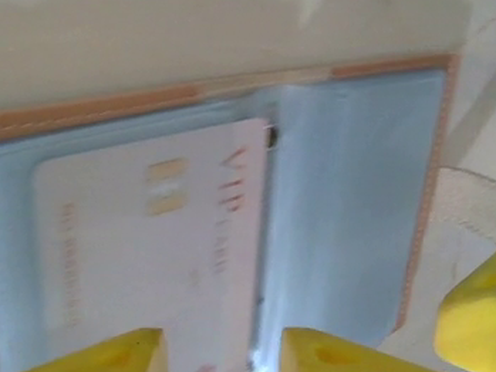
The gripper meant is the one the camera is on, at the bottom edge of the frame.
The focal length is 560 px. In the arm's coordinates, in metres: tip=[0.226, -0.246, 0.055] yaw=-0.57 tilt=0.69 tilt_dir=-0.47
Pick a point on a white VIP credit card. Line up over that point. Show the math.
White VIP credit card: pixel (148, 226)
Going straight down, the gripper lands at: (132, 279)
Offset right in the image ≈ 0.004 m
Offset up in the image ≈ 0.011 m
Image right, in the arm's axes = (cos(yaw), sin(yaw)) = (cos(-0.57), sin(-0.57)) = (0.842, -0.540)
Image up, in the arm's axes = (-sin(yaw), cos(yaw)) = (0.540, 0.842)
Move = offset right * image right + offset up * image up = 0.004 * (0.842, -0.540) + 0.011 * (0.540, 0.842) = (0.009, 0.007) m
New position = tip + move = (0.226, -0.246) + (0.009, 0.007) = (0.235, -0.239) m
Distance to move = sqrt(0.009^2 + 0.007^2) = 0.011 m
Lined up before moving (within 0.02 m)? 0.011 < 0.02, so yes
